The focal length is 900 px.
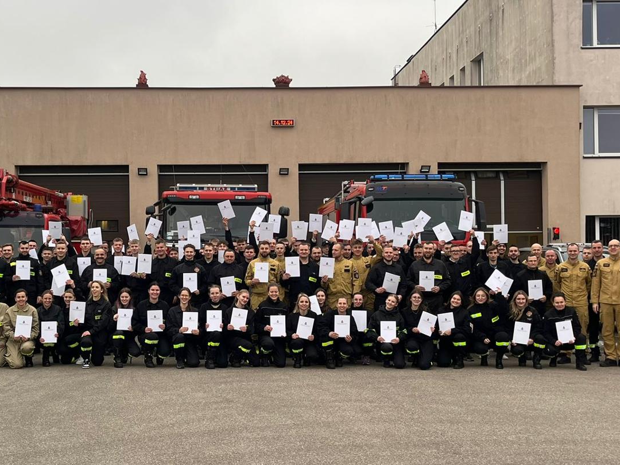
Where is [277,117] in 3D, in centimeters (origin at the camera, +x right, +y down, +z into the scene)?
(-101, -357, 2784)

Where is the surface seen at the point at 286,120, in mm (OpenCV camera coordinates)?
(-743, -3468, 27803)

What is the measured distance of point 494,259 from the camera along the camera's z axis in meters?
13.7

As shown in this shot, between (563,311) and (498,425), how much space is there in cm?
520

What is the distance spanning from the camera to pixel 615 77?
29.4m

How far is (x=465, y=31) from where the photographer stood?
41243 mm

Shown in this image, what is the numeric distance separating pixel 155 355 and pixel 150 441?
5502 millimetres

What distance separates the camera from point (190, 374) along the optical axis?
1140cm

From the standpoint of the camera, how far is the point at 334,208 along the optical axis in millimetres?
19664

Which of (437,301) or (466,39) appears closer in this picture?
(437,301)

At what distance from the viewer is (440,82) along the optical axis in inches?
1807

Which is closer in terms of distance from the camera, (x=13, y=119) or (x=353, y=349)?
(x=353, y=349)

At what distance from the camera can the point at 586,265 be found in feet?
44.4

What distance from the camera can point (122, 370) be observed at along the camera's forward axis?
1181 centimetres

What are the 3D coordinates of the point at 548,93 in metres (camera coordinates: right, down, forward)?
(7.37, -4.31, 28.64)

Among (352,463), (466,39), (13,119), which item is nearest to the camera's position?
(352,463)

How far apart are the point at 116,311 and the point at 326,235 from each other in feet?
14.0

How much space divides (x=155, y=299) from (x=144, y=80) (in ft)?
56.8

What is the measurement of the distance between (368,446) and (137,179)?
21.2m

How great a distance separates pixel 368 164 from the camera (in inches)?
1124

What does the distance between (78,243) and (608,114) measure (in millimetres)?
18372

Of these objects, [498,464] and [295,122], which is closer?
[498,464]

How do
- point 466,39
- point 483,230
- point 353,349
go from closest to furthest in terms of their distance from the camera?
point 353,349 < point 483,230 < point 466,39
